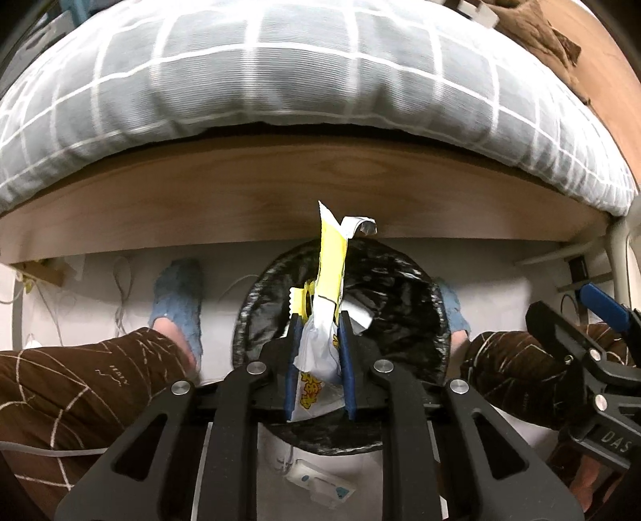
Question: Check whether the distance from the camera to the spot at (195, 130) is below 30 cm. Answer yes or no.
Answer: yes

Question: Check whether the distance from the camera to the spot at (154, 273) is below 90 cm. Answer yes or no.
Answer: yes

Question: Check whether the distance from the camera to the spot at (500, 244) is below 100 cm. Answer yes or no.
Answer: yes

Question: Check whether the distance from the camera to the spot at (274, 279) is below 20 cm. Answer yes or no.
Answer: no

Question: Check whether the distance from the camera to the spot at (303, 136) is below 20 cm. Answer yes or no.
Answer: yes

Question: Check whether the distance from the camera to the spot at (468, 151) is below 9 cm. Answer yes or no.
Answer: no

